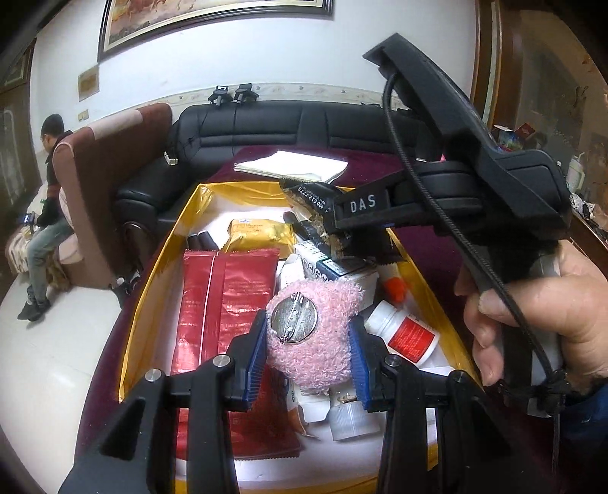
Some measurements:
Q: Of pixel (363, 345) and pixel (160, 311), which one is farther from the camera?
A: pixel (160, 311)
Q: Range to pixel (292, 227) in cm?
A: 25.5
Q: what is distance between pixel (468, 402) and pixel (242, 350)
[cm]
A: 8.4
Q: Please estimate how far pixel (292, 227) lies from pixel (160, 311). [cm]
A: 16.1
Q: Tell me which of pixel (242, 350) and pixel (367, 263) sits nearer to the lens.
A: pixel (242, 350)
Q: between pixel (468, 402) and pixel (355, 160) which is further from camera
A: pixel (355, 160)
Q: What is the distance between pixel (355, 160) and pixel (363, 345), measured point to point in cm?
A: 54.4
